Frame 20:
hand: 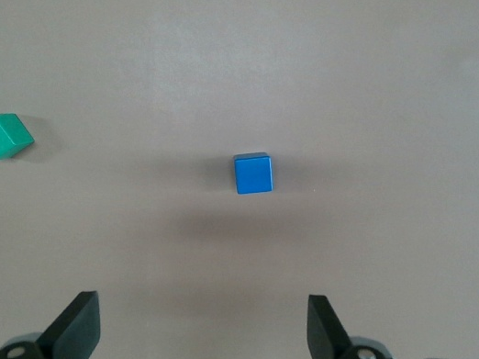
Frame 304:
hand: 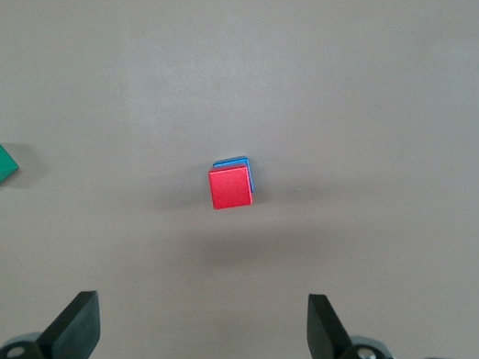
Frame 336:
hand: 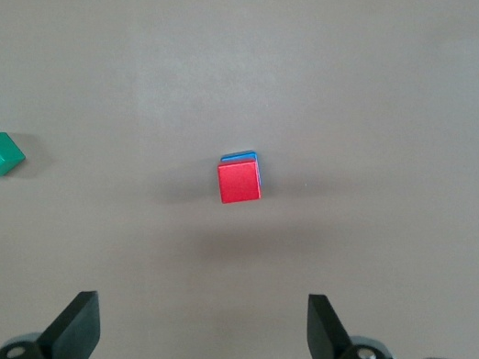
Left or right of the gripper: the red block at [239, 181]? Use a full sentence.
To center on the red block at [239, 181], the arm must translate right.
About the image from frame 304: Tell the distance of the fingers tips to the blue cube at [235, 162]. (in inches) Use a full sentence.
The gap from the gripper tips to the blue cube at [235, 162] is around 13.2 inches.
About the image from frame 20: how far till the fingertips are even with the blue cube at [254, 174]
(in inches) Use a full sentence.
Projected onto the approach axis, the distance from the fingertips to the blue cube at [254, 174] comes to 13.1 inches.
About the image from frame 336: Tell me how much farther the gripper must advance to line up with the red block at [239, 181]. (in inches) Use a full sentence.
Looking down the gripper's axis, the fingertips are behind the red block at [239, 181] by 11.3 inches.
